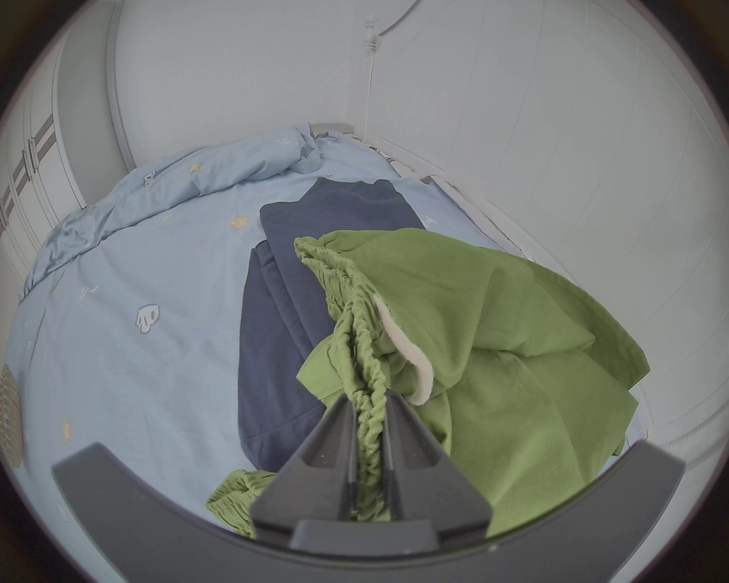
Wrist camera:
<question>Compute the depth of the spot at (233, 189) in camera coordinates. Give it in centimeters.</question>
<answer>Depth: 35.9 cm.</answer>
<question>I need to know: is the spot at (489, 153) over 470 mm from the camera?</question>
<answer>no</answer>
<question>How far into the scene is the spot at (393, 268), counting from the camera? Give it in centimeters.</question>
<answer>It's roughly 15.8 cm from the lens.</answer>
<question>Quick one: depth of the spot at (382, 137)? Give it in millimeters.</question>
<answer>Somewhere near 606 mm.</answer>
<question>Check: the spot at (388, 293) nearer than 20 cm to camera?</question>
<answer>yes</answer>
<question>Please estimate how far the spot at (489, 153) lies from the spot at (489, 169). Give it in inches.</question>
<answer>1.2 in or so.</answer>
